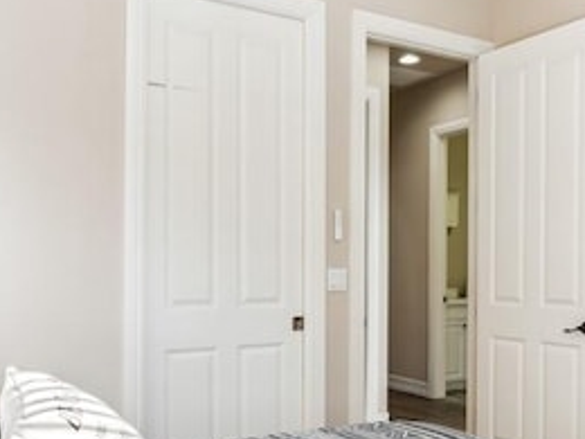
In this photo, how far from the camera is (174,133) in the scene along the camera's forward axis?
3.09 m

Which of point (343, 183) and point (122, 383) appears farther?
point (343, 183)

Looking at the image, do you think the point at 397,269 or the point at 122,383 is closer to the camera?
the point at 122,383

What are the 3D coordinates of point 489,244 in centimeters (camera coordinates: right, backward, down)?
(104, -369, 13)

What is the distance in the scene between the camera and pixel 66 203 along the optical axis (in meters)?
2.81

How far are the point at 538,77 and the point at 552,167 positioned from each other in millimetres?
463

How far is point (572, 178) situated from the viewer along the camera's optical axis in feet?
10.8

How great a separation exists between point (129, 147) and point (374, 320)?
8.71ft

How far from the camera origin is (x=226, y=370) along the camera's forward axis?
3.12m

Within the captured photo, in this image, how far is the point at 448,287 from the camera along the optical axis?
720cm

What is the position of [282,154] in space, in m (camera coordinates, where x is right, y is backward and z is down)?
(-0.04, -3.33, -0.29)

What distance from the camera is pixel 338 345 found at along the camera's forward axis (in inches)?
133

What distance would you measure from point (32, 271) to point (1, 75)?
0.73m

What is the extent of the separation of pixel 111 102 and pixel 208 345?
1.08 m

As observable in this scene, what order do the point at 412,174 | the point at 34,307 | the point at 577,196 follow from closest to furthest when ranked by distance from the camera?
the point at 34,307 < the point at 577,196 < the point at 412,174

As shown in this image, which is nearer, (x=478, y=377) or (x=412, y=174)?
(x=478, y=377)

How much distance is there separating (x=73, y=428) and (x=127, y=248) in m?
1.72

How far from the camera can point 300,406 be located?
129 inches

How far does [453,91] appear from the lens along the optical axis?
236 inches

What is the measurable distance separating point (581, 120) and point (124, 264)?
2.15m

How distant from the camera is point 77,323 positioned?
9.19 ft

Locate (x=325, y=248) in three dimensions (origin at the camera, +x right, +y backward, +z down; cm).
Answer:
(16, -337, 14)

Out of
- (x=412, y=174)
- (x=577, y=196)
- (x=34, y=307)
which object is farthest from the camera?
(x=412, y=174)
